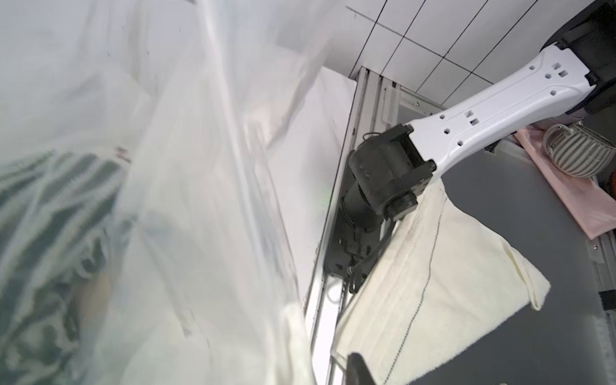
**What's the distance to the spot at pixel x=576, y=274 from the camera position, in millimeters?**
524 mm

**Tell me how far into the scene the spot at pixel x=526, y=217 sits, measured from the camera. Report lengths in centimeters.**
54.9 cm

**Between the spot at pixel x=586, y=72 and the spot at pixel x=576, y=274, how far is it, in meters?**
0.384 m

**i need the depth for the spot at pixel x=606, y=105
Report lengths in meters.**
0.313 m

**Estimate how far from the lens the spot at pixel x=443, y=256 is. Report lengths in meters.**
0.446 m

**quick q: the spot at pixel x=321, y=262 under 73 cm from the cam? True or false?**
true

